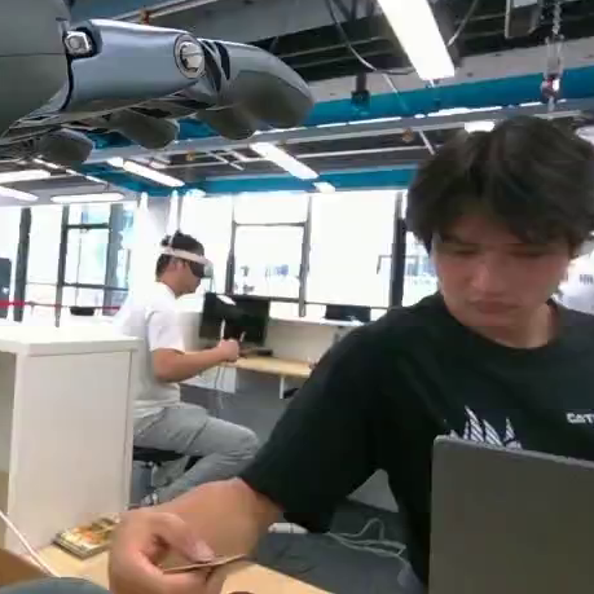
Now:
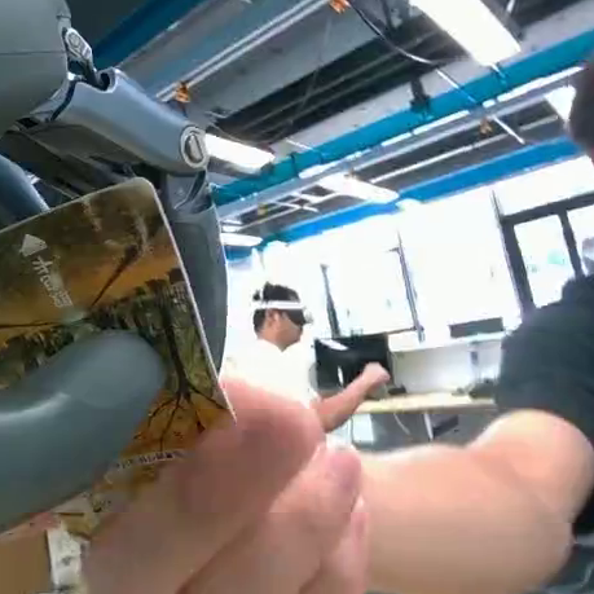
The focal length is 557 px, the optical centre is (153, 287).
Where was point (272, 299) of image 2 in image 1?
[179, 248]
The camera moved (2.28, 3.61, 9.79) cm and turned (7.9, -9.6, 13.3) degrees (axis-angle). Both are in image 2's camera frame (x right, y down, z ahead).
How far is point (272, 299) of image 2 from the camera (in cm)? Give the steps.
Same point in image 1: (179, 248)
Lens distortion: small
Without the rotation = (179, 248) rotated by (-7.9, 9.6, -13.3) degrees = (272, 308)
Disparity in y = 308 − 299 = 9 px, too small to triangulate
Depth by eye ≈ 199.3 cm
